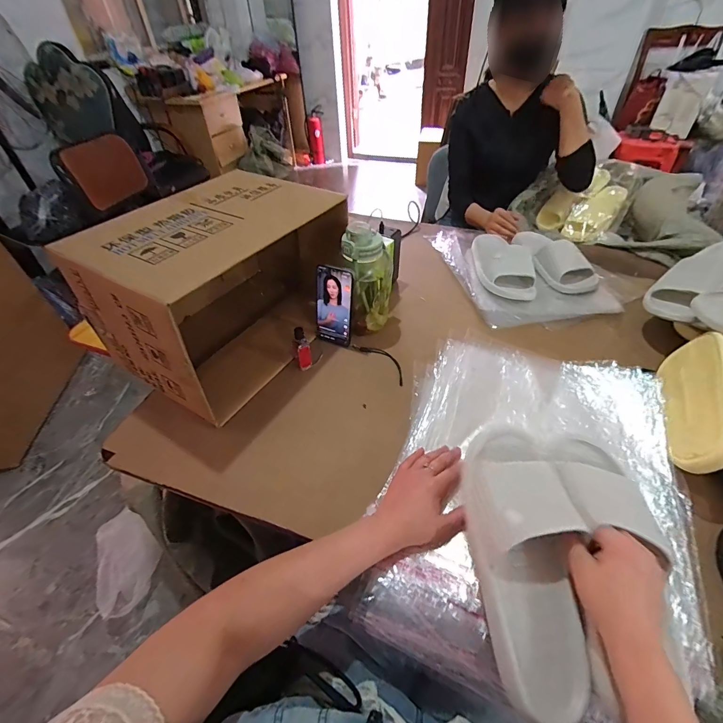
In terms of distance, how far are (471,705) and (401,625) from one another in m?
0.15

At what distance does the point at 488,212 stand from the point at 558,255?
1.016 feet

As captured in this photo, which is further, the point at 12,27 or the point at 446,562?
the point at 12,27

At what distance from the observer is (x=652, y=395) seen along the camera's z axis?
547 mm

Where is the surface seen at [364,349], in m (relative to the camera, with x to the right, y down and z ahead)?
(0.005, -0.024, 0.719)

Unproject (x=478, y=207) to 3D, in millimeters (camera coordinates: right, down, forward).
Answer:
(359, -469, 1112)

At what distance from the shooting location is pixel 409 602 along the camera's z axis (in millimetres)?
424

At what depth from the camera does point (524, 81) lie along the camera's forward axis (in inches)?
41.02

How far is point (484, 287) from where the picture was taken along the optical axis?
83.2 cm

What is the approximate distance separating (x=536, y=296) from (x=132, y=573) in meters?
1.28

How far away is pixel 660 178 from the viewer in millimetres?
1061

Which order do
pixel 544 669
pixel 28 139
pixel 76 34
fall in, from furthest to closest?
pixel 76 34, pixel 28 139, pixel 544 669

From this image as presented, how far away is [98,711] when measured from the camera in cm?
24.4

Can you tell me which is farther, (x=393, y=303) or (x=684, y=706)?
(x=393, y=303)

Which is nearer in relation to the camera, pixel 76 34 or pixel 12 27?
pixel 12 27

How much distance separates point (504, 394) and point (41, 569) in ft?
4.61

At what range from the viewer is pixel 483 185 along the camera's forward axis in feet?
3.96

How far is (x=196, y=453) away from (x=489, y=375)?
0.48 metres

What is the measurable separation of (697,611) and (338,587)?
388mm

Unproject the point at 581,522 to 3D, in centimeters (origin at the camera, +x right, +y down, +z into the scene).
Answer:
(22.7, 16.7, 37.7)

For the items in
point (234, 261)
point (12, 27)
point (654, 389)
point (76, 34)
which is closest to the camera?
point (234, 261)

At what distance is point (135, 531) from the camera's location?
102.8 centimetres

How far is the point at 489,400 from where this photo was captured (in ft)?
1.94
